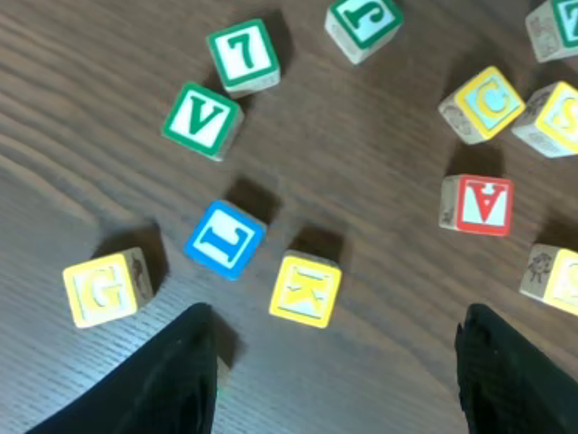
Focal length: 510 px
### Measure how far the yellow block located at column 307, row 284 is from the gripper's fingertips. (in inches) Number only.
6.3

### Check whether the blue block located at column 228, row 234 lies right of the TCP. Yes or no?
no

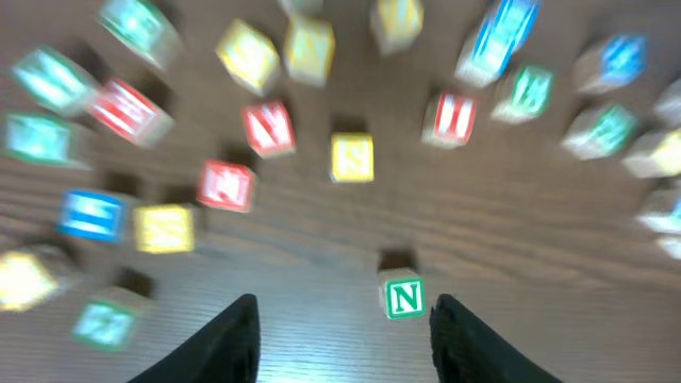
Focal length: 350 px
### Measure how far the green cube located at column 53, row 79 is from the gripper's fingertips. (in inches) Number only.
10.3

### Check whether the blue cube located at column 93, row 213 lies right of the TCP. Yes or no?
no

